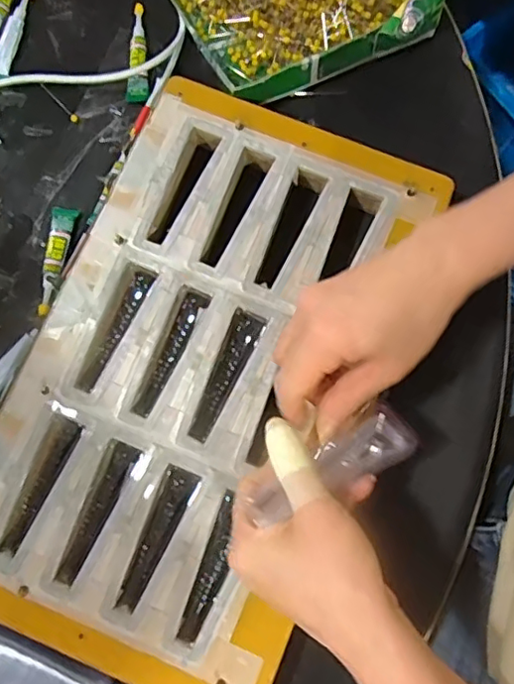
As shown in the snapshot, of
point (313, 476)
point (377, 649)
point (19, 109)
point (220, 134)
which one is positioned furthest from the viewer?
point (19, 109)

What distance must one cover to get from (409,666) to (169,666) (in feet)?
0.529

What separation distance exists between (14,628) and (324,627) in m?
0.205

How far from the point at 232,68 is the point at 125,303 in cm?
20.9

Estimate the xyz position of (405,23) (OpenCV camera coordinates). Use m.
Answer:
(0.117, -0.251, 0.438)

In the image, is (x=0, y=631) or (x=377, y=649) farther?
(x=0, y=631)

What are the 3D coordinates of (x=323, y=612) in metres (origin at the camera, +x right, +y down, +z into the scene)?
(0.032, 0.127, 0.293)

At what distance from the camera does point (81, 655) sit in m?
0.377

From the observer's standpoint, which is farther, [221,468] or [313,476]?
[221,468]

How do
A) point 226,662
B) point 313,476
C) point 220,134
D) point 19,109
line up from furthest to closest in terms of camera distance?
1. point 19,109
2. point 220,134
3. point 226,662
4. point 313,476

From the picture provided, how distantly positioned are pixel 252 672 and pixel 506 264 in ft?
0.925

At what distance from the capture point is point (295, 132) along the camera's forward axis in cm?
41.1

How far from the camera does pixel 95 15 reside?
0.471m

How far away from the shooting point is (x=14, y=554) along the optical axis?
38.7cm

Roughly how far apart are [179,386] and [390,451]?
0.465 ft

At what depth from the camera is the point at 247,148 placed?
0.417 metres

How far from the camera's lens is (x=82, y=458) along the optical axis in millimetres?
392

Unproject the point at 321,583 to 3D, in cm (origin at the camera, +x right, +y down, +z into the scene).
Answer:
(3.1, 11.4, 29.3)

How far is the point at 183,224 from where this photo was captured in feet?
1.336

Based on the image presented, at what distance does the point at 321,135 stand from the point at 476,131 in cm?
13.8

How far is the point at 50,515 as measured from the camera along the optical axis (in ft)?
1.270

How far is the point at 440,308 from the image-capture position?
0.306 meters
